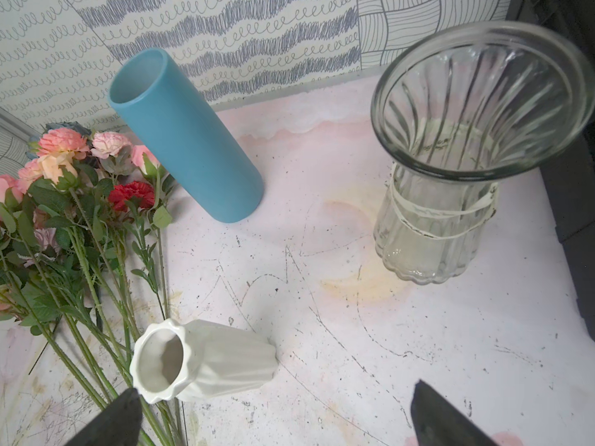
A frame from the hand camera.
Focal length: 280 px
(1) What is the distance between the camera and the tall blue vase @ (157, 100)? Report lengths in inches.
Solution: Depth: 10.0 inches.
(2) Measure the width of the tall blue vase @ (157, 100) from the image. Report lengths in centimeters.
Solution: My estimate is 7.9 centimeters.
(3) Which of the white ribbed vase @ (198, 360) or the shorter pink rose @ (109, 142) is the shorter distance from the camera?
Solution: The closer one is the white ribbed vase.
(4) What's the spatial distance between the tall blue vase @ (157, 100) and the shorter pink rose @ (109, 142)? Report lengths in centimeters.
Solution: My estimate is 28.6 centimeters.
